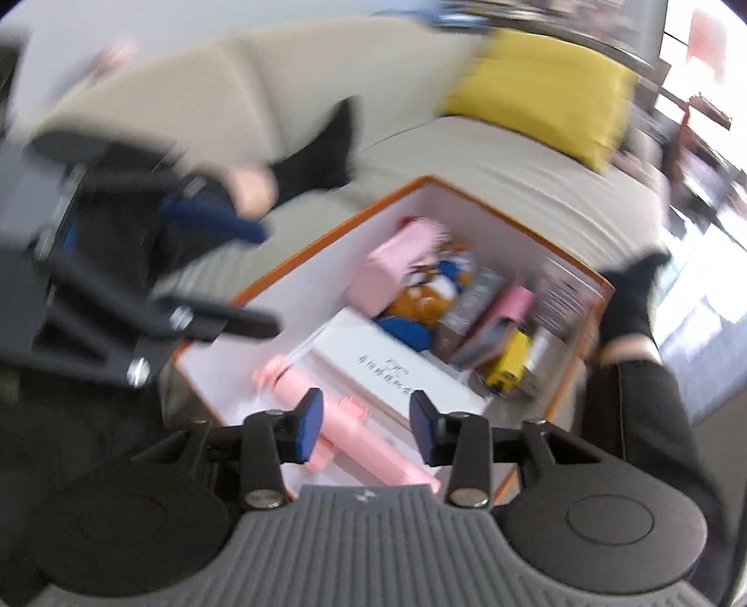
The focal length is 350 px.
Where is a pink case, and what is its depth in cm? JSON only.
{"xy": [377, 285], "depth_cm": 31.8}
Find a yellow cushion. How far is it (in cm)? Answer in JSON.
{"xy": [561, 93], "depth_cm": 65.1}
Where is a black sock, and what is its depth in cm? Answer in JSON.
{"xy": [320, 165], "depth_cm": 55.1}
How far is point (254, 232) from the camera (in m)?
0.17
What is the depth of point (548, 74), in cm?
67.0
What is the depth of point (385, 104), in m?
0.68
